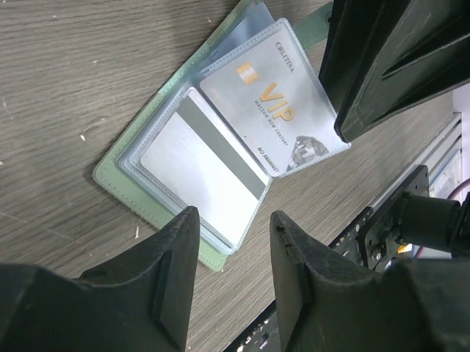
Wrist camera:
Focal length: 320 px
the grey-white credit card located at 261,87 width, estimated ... 6 centimetres.
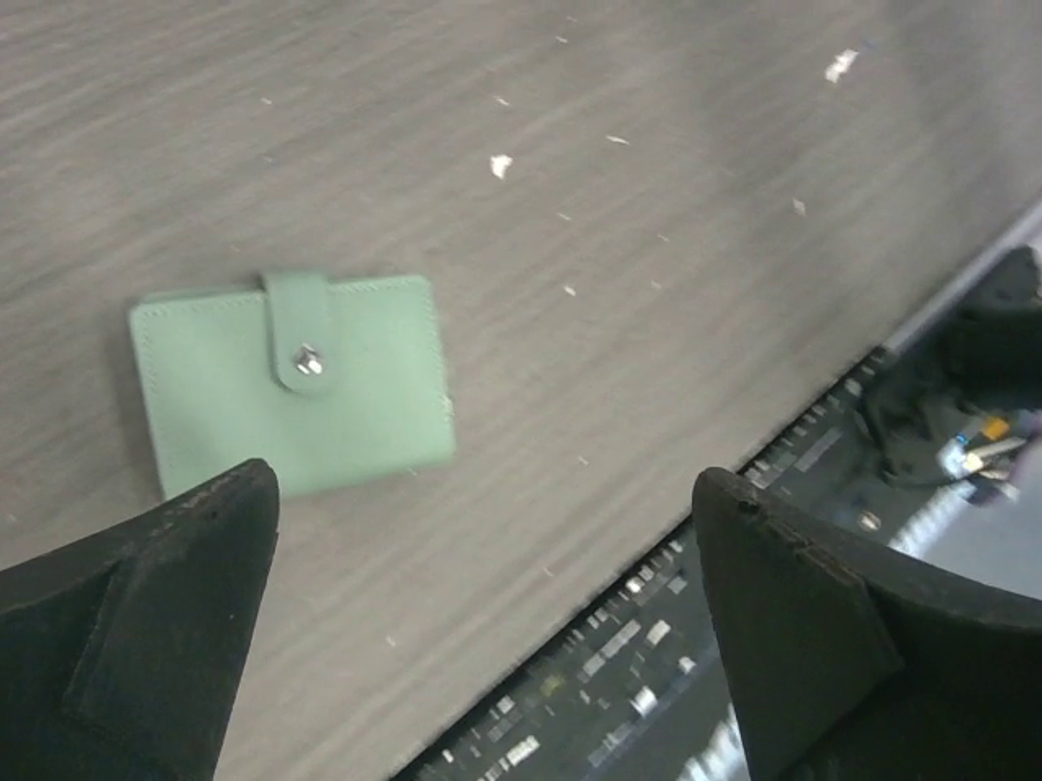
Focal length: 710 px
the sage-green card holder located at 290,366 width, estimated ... 10 centimetres.
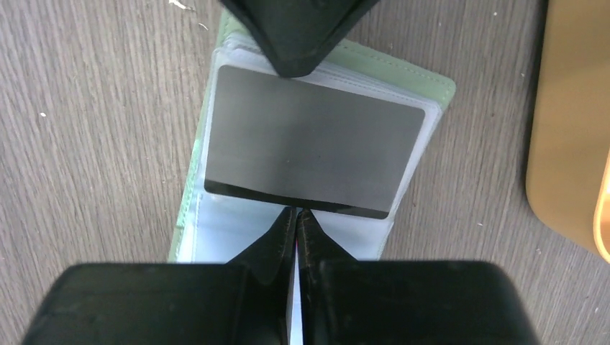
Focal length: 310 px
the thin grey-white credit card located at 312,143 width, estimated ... 5 centimetres.
